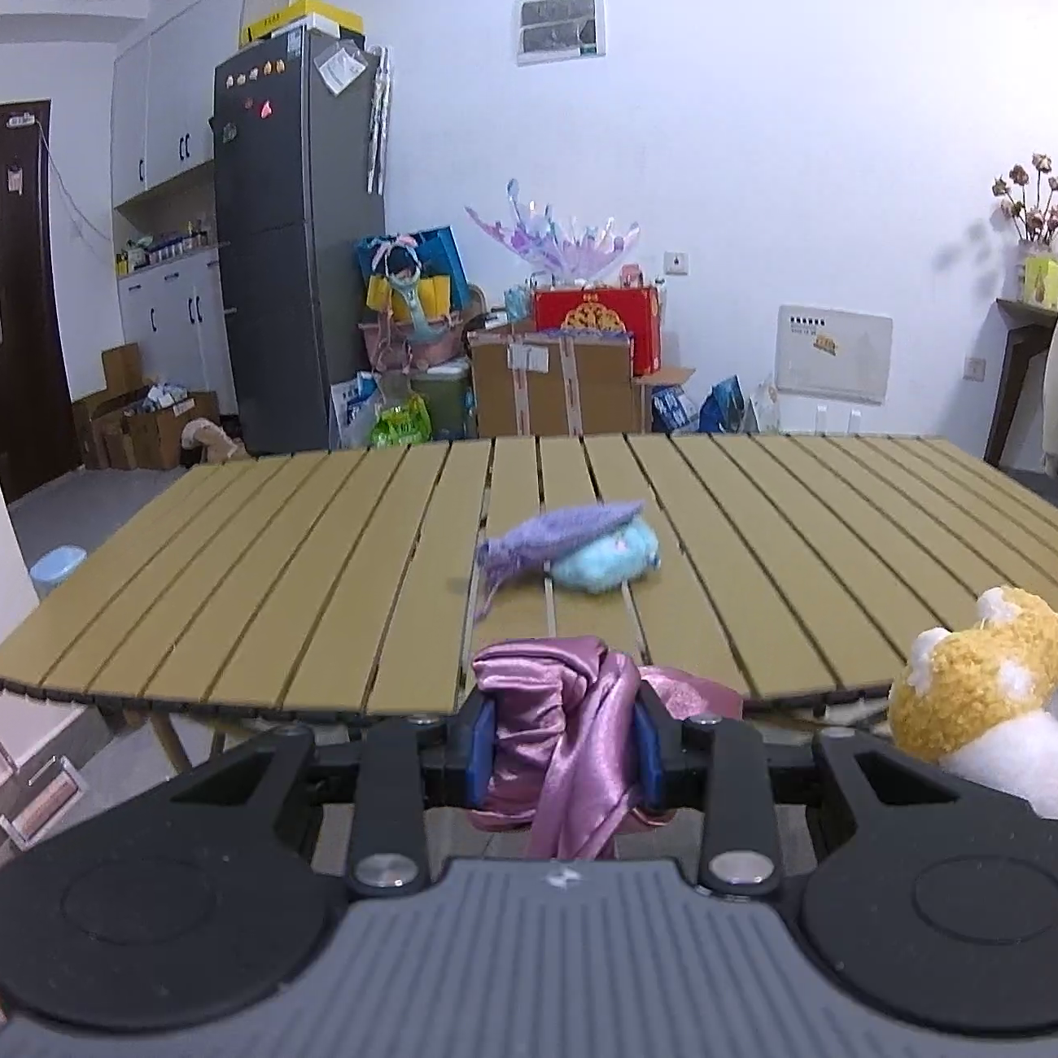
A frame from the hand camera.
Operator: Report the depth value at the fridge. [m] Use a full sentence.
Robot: The z-distance from the camera to the fridge is 1.836 m.
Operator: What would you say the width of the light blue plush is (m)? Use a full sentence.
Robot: To fit around the light blue plush, the fingers should spread 0.039 m.
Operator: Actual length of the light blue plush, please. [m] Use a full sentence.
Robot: Along its longest axis, the light blue plush measures 0.081 m.
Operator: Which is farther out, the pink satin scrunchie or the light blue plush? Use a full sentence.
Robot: Between the pink satin scrunchie and the light blue plush, the more distant from the lens is the light blue plush.
